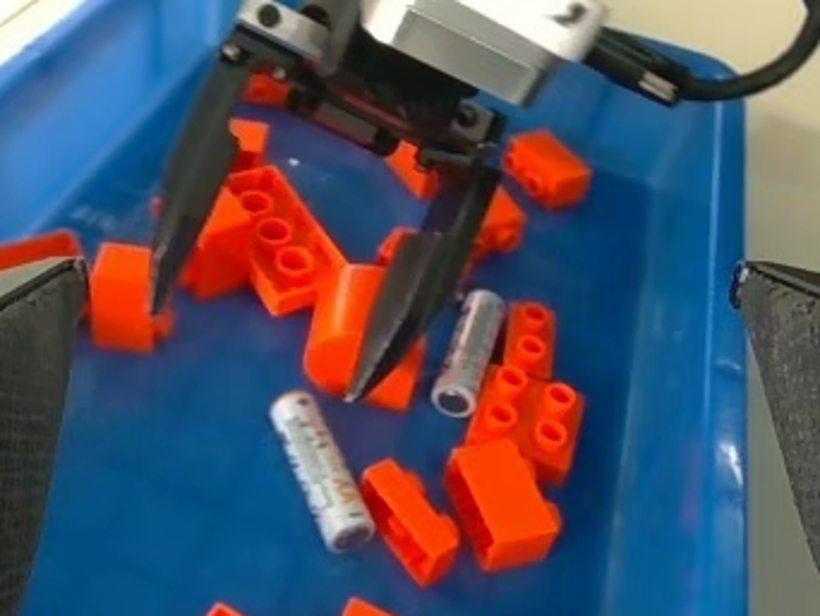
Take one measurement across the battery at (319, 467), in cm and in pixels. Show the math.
Real size ~ 4.4 cm
Opposite edges: (286, 393), (355, 546)
Size in pixels = sqrt((355 - 286)**2 + (546 - 393)**2) = 168 px
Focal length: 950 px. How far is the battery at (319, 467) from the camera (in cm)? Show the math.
Depth = focal length * real size / size in pixels = 950 * 4.4 / 168 = 24.9 cm
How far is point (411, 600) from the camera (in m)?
0.231
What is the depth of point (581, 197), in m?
0.359
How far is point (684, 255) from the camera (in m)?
0.294
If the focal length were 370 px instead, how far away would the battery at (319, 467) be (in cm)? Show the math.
Depth = focal length * real size / size in pixels = 370 * 4.4 / 168 = 9.7 cm
